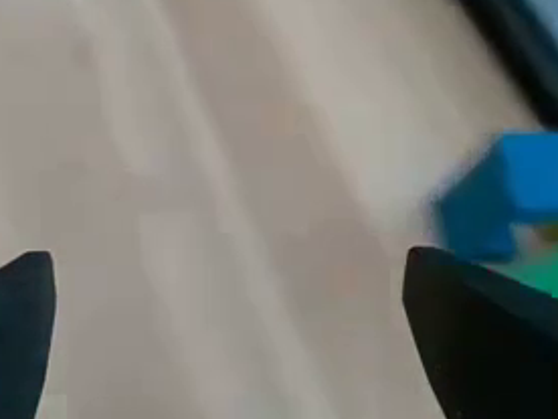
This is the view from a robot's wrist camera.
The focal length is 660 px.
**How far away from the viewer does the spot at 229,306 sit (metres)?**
0.265 metres

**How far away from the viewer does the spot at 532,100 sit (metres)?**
0.332 metres

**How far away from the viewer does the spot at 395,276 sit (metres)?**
0.285 metres

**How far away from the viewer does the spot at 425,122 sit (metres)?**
0.317 metres

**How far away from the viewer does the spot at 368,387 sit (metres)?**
0.265 metres

